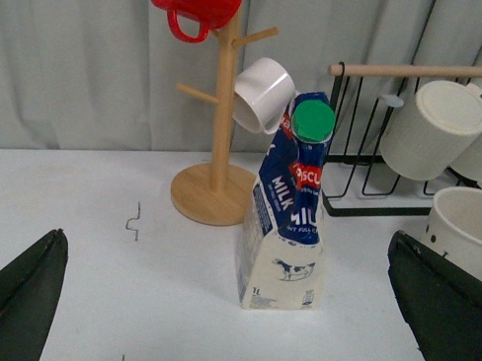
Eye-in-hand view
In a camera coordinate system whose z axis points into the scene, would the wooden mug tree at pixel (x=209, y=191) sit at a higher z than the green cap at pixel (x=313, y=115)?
yes
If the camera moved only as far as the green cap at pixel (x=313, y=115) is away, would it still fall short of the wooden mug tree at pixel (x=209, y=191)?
yes
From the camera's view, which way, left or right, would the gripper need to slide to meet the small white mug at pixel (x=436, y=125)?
right
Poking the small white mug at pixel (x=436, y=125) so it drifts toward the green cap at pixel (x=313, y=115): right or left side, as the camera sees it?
right
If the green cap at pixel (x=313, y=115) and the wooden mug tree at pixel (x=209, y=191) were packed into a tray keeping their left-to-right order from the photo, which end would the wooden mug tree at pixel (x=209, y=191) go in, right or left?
left
